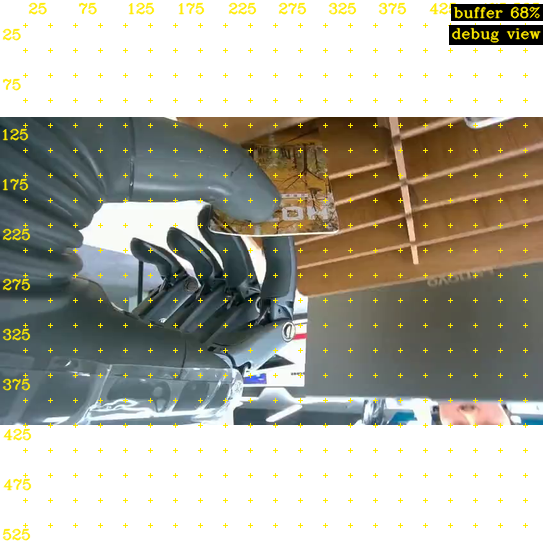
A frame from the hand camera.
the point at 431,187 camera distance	16.3 cm
